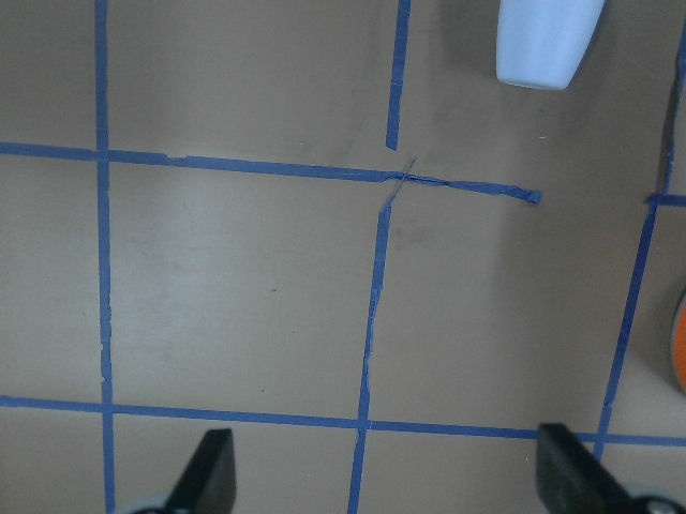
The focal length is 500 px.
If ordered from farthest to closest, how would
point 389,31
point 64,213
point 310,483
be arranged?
point 310,483 > point 64,213 > point 389,31

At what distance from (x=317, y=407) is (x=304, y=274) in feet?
0.425

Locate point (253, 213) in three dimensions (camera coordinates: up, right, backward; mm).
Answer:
(39, -79, -431)

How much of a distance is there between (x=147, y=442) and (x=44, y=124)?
30.1 cm

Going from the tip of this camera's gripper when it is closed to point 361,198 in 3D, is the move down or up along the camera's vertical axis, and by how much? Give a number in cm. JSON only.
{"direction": "up", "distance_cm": 11.0}

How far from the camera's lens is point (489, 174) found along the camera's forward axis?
0.427 meters

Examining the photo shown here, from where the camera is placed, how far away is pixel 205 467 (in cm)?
12.3

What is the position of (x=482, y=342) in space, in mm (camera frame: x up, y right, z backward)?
(-77, 127, -458)

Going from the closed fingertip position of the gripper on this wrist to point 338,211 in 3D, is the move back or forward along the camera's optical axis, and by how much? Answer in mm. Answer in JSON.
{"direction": "forward", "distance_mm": 271}

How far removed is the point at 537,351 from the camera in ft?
1.513

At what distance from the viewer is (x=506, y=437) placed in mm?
480

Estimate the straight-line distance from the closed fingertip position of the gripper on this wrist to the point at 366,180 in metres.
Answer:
0.294

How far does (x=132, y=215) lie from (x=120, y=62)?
12.5 centimetres

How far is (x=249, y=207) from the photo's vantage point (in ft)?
1.409

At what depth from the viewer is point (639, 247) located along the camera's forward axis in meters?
0.442

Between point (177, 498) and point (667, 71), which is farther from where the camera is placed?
point (667, 71)

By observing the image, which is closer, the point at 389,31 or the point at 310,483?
the point at 389,31

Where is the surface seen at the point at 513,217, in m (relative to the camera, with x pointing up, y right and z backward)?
(0.036, 0.148, -0.435)

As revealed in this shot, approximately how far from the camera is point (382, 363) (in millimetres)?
461

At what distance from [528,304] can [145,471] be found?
0.398 m

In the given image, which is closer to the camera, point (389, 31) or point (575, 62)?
point (575, 62)

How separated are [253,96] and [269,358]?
231 mm

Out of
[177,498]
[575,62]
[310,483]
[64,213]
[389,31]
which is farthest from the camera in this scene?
[310,483]

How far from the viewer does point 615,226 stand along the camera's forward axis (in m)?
0.438

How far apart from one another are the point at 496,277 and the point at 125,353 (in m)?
0.344

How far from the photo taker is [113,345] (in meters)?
0.453

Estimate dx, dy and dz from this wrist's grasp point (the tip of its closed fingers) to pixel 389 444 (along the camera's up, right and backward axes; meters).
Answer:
(-0.121, 0.031, -0.318)
